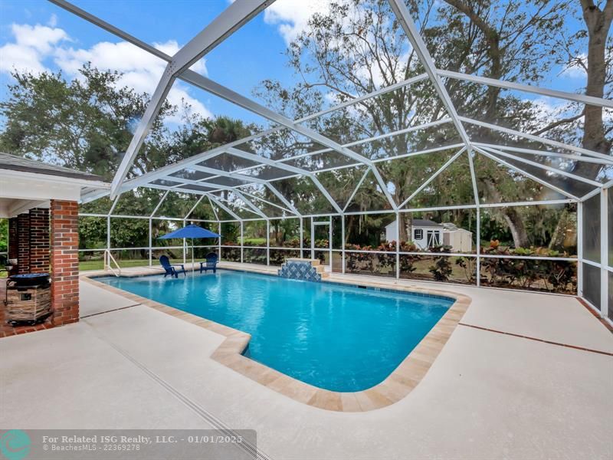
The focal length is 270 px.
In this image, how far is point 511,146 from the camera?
545 centimetres

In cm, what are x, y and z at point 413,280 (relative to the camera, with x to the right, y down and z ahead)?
(387, 185, 983)

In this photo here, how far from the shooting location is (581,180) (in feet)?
17.8

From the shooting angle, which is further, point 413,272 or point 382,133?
point 413,272

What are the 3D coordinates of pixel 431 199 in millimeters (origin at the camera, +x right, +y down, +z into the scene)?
(5754, -1390, 12461)

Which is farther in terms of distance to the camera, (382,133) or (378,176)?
(378,176)

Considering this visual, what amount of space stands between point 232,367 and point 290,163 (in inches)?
243

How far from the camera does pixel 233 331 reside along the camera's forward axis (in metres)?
4.57

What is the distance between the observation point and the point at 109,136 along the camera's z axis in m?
5.88

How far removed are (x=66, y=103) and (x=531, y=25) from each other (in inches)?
300

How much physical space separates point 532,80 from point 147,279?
44.6 feet

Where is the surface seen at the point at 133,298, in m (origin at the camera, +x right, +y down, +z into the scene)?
(-4.46, 1.77, 7.00)

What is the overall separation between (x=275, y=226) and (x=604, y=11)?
12.9 meters

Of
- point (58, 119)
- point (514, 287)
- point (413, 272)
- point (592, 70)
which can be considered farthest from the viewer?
point (413, 272)

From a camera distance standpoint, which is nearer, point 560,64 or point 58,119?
point 560,64

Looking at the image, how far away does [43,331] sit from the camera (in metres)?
4.43

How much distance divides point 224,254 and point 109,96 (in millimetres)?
12715

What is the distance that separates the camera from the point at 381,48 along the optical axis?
440 cm

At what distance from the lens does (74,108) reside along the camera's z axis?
5309 mm

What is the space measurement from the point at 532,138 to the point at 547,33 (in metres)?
2.04

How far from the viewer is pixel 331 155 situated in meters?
7.61

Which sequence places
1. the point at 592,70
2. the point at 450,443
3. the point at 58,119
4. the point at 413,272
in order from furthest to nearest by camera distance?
the point at 413,272
the point at 58,119
the point at 592,70
the point at 450,443

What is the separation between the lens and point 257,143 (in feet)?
21.2
